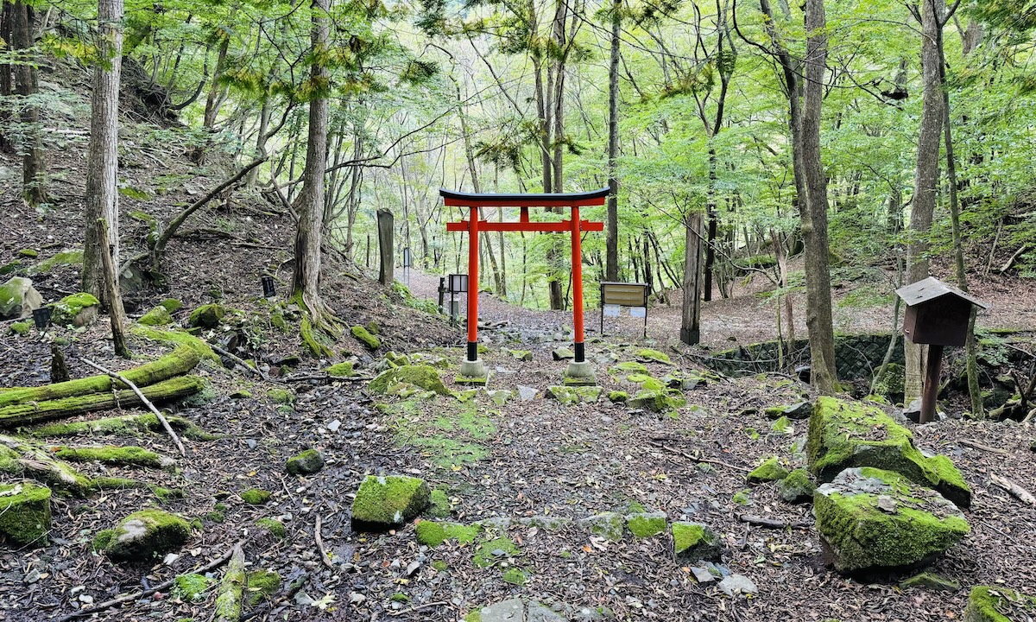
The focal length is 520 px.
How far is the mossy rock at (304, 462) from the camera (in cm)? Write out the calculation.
Opposite edges: (287, 471), (322, 457)
True size ≈ 31.4 cm
Apparent size = √((322 - 287)² + (471 - 457)²) = 38 px
Depth = focal length × true size / apparent size = 520 × 31.4 / 38 = 429.7 cm
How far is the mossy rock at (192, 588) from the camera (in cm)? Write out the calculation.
Opposite edges: (174, 582), (216, 582)
True size ≈ 22.3 cm
Apparent size = 216 - 174 = 42 px
Depth = focal length × true size / apparent size = 520 × 22.3 / 42 = 276.1 cm
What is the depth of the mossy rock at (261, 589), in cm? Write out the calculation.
Opposite edges: (258, 570), (258, 604)
True size ≈ 18.9 cm
Apparent size = 604 - 570 = 34 px
Depth = focal length × true size / apparent size = 520 × 18.9 / 34 = 289.1 cm
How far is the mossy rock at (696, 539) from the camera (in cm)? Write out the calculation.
Opposite edges: (673, 543), (722, 543)
True size ≈ 30.3 cm
Apparent size = 722 - 673 = 49 px
Depth = focal length × true size / apparent size = 520 × 30.3 / 49 = 321.6 cm
